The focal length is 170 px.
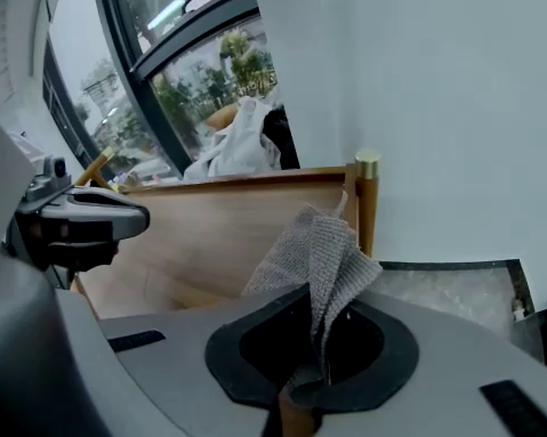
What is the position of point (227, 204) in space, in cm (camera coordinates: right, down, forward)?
(-6.2, -1.8, 23.7)

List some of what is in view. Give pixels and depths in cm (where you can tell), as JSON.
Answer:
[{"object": "brass-capped corner post", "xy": [365, 194], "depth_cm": 15.4}, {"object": "worktop", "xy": [206, 229], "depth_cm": 22.3}, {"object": "cloth", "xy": [315, 252]}]

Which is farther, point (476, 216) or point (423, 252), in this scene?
point (423, 252)

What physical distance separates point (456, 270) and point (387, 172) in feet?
2.163

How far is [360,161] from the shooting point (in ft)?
0.430

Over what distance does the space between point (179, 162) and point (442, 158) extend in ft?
4.045

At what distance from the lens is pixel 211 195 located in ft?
0.870

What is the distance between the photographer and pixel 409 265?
564 mm

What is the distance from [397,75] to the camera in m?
0.176

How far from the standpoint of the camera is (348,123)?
0.907ft

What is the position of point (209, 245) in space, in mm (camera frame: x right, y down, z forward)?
(-75, 32, 205)

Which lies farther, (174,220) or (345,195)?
(174,220)

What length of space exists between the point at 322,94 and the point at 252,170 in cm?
25.1

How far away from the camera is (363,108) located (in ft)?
0.802

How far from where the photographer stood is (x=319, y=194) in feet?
0.601

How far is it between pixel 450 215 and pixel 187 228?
0.608m

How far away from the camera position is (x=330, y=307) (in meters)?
0.074

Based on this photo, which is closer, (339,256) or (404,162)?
(339,256)
